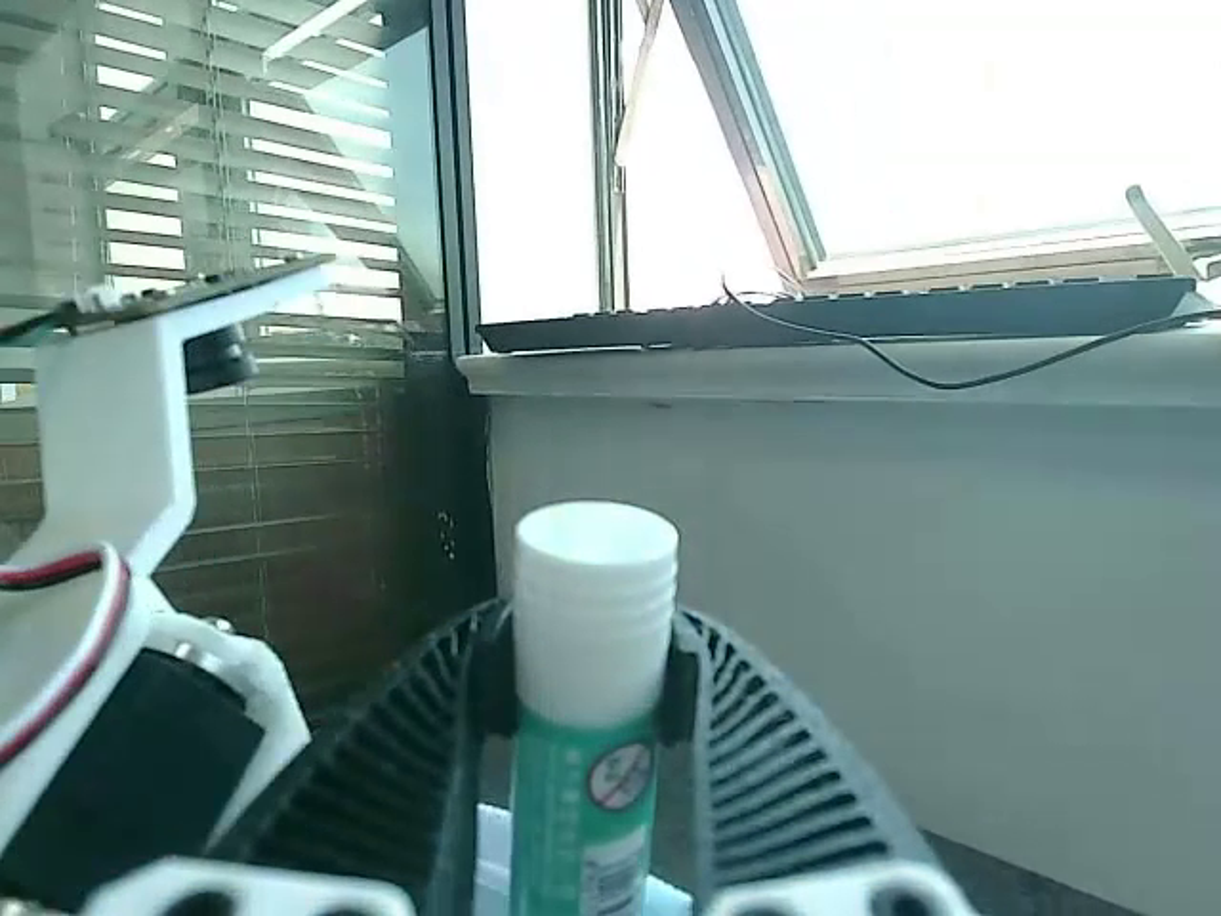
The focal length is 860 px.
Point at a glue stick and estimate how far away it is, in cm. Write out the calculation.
Pixel: (579, 647)
Edge pixels: (520, 708), (656, 709)
Apparent span = √((656 − 520)² + (709 − 708)²) = 136 px
True span ≈ 1.8 cm
Depth = focal length × true span / apparent span = 860 × 1.8 / 136 = 11.4 cm
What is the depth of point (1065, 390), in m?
0.370
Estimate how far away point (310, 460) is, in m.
0.675
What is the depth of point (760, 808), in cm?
8.7
